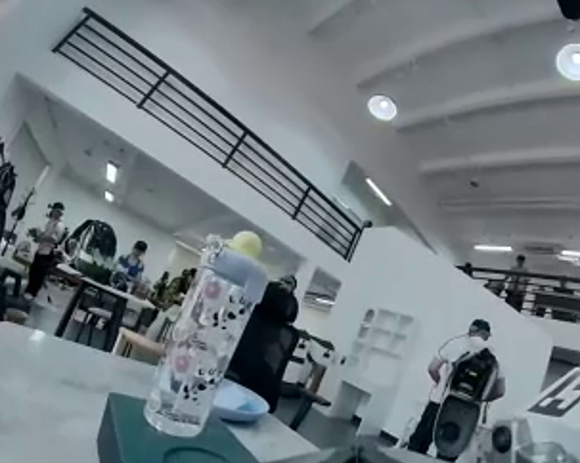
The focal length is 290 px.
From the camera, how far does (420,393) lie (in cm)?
317.0

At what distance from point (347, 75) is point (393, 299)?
4566mm

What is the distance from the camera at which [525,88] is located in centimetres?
382.1

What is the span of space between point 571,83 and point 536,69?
0.592 m

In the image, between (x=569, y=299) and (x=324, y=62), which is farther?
(x=324, y=62)

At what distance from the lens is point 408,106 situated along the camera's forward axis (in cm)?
562.9

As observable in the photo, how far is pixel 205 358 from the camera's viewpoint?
29.5 centimetres

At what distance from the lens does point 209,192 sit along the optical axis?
4442mm

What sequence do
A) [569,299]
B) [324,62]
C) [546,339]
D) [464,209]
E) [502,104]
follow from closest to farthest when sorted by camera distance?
[546,339] → [569,299] → [502,104] → [324,62] → [464,209]

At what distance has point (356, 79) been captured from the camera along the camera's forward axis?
18.951 feet

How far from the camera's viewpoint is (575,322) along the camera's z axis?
3286 mm

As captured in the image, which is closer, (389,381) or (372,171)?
(389,381)

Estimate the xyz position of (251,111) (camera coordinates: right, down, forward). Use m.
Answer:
(-0.666, -1.996, 4.975)

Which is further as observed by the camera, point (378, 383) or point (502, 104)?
point (502, 104)

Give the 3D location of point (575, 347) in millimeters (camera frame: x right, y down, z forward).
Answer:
(4469, 1595, 2923)

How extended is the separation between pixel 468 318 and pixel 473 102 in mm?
3909

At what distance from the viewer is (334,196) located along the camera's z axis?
19.255ft

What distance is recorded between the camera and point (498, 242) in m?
7.049

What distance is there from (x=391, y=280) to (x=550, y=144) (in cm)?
412.2

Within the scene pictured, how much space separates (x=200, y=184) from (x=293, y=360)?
9.655 ft

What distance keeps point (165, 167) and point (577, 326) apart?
6803 millimetres

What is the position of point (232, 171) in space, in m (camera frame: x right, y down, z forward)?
(-0.890, -0.939, 4.682)

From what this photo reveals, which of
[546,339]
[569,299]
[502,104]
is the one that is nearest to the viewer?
[546,339]
